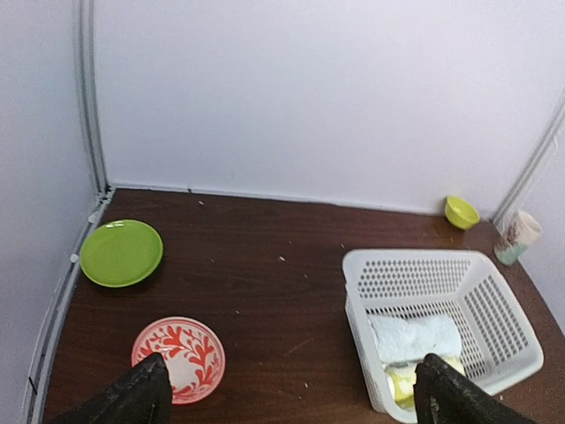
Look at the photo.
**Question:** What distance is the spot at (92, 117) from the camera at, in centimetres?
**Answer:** 49.3 cm

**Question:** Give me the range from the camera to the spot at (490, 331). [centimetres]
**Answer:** 46.5 cm

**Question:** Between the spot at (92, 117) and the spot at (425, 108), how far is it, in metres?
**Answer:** 0.723 m

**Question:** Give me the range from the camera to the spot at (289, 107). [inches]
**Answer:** 22.3 in

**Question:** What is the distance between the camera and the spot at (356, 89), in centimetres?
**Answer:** 55.5 cm

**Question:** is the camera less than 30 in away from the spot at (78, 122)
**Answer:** Yep

